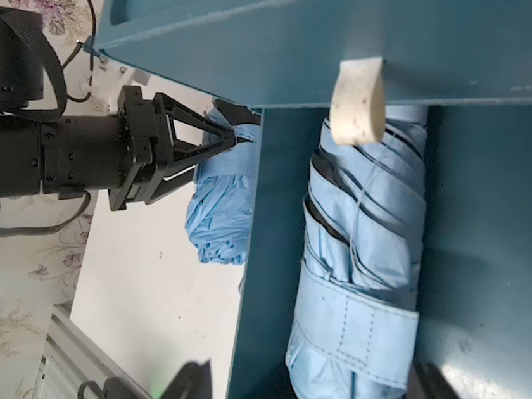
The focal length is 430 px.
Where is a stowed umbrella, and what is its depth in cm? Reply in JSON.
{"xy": [358, 265], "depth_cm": 18.5}
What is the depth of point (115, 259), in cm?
55.3
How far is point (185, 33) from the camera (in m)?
0.116
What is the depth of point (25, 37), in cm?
28.8
